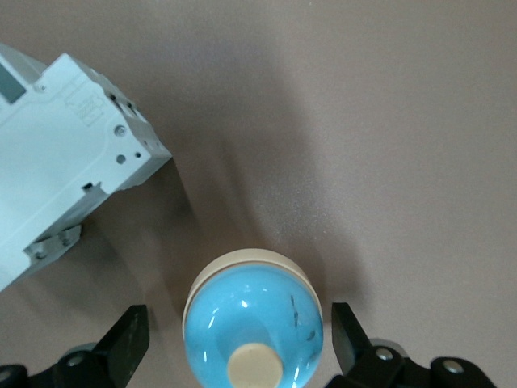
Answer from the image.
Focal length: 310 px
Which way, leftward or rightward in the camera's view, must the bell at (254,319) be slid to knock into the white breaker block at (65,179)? leftward
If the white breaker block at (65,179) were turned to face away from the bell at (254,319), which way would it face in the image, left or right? left
